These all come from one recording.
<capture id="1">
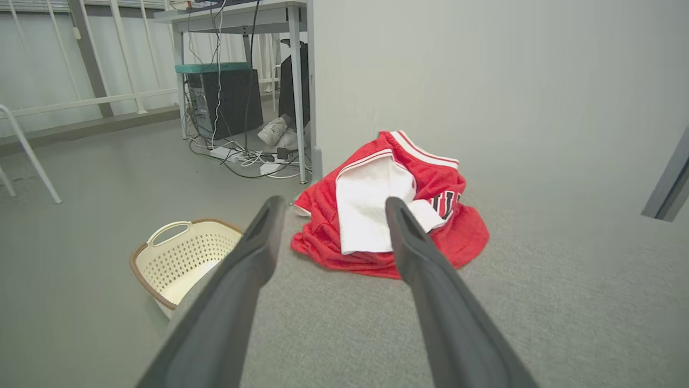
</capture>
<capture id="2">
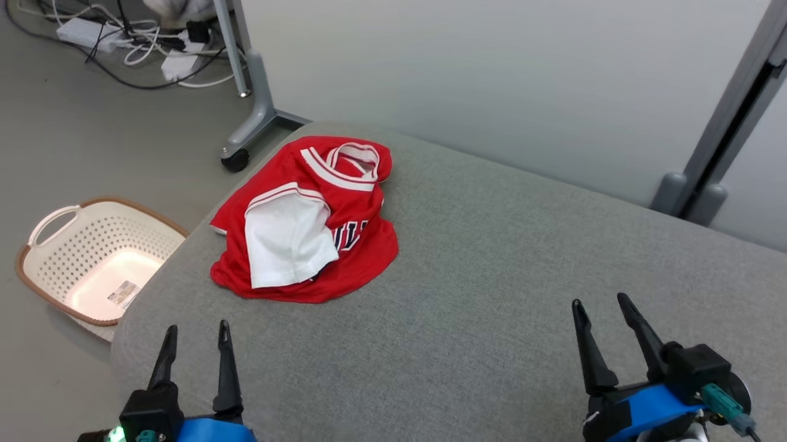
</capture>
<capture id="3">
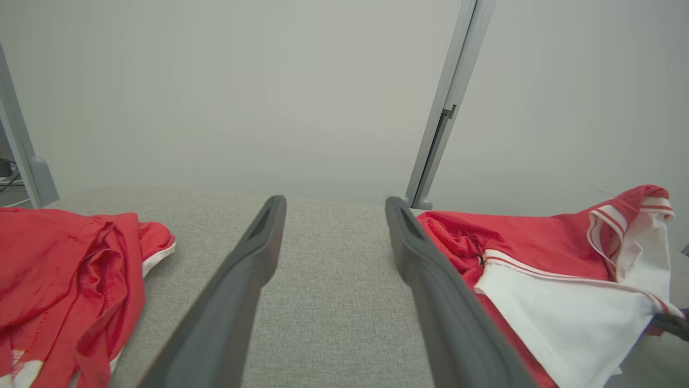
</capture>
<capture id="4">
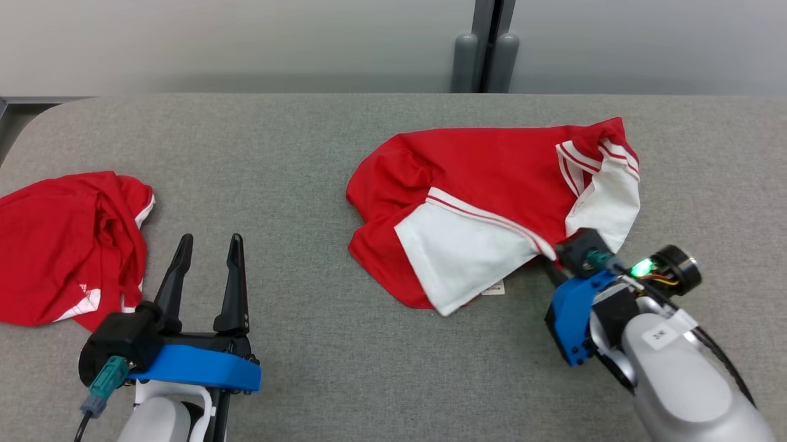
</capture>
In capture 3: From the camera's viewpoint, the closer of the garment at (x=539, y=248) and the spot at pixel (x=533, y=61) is the garment at (x=539, y=248).
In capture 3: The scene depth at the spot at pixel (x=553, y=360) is 19.6 centimetres.
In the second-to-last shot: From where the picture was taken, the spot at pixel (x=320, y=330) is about 21.3 centimetres away.
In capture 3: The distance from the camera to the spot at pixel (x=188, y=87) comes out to 58.9 centimetres.
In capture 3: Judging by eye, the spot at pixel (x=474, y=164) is 71.0 centimetres from the camera.
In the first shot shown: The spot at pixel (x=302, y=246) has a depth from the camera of 30.6 centimetres.
